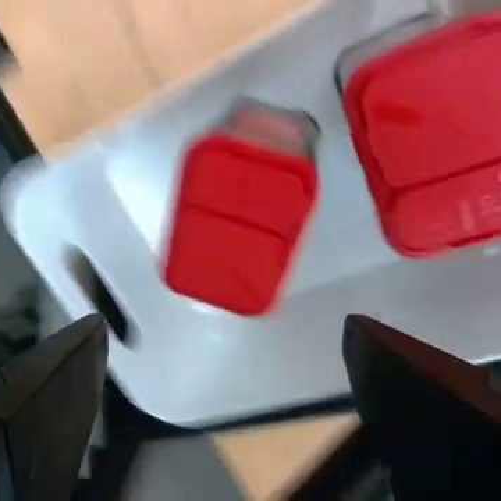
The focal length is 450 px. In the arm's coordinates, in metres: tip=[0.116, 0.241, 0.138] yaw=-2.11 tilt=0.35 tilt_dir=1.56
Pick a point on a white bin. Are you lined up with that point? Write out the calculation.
White bin: pixel (153, 355)
Spot straight below the gripper: (265, 226)
Gap right in the image ≈ -0.053 m
Gap up in the image ≈ -0.093 m
Image right, in the arm's axes = (cos(yaw), sin(yaw)) = (cos(-2.11), sin(-2.11)) = (-0.513, -0.858)
Image up, in the arm's axes = (-sin(yaw), cos(yaw)) = (0.858, -0.513)
Move = gap right × image right + gap up × image up = -0.053 × (-0.513, -0.858) + (-0.093) × (0.858, -0.513) = (-0.053, 0.093) m
Target = tip + move = (0.116, 0.241) + (-0.053, 0.093) = (0.063, 0.334) m
Length of the move = √((-0.053)² + 0.093²) = 0.107 m
Lined up (within 0.02 m)? 0.107 ≥ 0.02, so no
